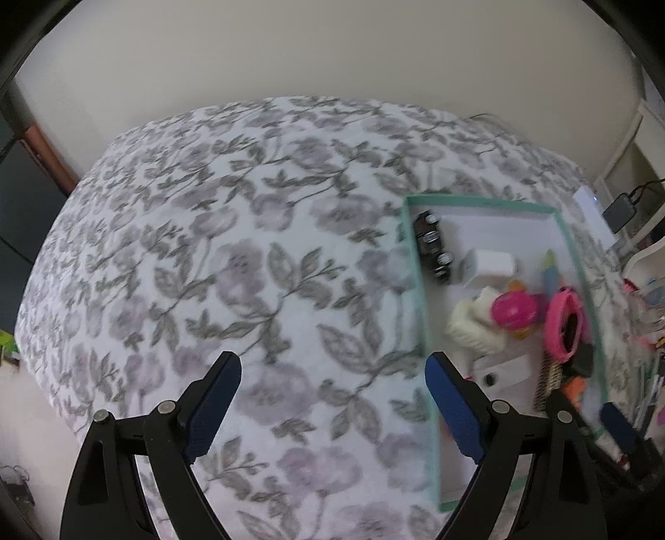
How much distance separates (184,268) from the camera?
0.259 m

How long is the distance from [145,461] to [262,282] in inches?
9.69

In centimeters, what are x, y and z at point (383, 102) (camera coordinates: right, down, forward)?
(9.6, -33.5, 37.3)

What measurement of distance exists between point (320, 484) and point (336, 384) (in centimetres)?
9.3

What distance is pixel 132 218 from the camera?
307 mm

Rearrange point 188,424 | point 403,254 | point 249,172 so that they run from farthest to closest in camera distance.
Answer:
point 249,172
point 403,254
point 188,424

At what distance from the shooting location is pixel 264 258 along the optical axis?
25.6cm

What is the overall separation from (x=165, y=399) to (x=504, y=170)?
1.735 ft

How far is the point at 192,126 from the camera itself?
403 millimetres

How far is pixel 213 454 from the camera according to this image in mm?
179

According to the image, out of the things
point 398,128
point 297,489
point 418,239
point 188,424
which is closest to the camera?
point 188,424

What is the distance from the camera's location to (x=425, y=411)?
7.39 inches

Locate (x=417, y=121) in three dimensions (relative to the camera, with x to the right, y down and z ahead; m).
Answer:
(0.144, -0.273, 0.343)

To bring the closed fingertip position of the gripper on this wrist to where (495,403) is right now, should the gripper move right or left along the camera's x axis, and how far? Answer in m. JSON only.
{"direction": "right", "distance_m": 0.057}

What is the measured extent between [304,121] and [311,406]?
0.404 m

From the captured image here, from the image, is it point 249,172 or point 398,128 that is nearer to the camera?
point 249,172

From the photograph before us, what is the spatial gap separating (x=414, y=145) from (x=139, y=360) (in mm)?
452

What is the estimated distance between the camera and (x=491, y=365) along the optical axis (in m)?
0.191

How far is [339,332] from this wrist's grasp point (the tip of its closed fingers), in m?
0.091

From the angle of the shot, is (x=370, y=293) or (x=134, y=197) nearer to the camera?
(x=370, y=293)

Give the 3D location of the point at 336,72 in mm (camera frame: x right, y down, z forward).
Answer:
(9, -407, 362)

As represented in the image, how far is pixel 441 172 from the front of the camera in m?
0.289

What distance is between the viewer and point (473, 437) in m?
0.062

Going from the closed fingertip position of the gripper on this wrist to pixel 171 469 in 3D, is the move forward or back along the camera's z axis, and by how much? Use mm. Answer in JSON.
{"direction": "back", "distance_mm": 88}

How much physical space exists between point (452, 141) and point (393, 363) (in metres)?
0.341

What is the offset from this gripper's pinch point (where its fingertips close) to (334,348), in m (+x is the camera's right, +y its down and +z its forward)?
(0.003, 0.020, 0.085)

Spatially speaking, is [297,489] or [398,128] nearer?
[297,489]
